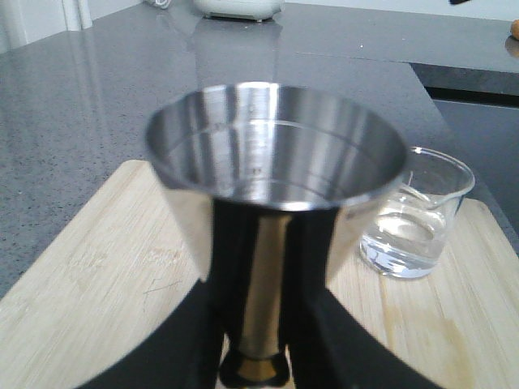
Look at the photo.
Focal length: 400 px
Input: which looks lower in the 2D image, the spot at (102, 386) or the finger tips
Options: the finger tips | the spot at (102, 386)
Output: the spot at (102, 386)
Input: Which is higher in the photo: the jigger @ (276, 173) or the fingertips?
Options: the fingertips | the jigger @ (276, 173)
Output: the jigger @ (276, 173)
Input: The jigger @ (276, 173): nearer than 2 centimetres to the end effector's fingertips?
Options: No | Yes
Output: No
